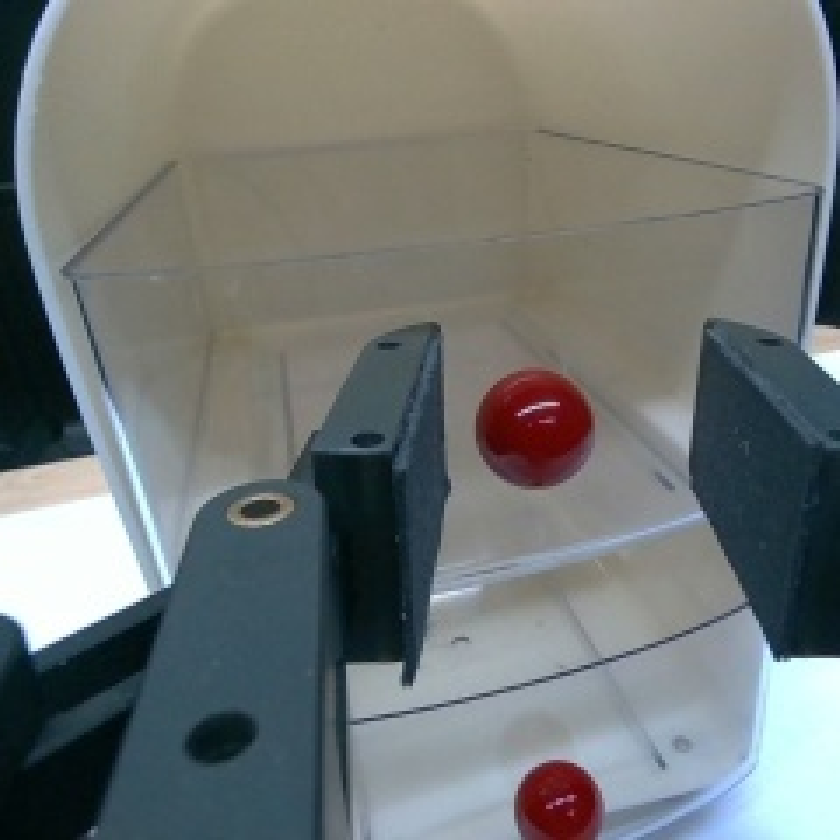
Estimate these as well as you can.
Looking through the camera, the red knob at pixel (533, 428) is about 9.9 centimetres away.
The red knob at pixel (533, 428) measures 1.5 centimetres across.
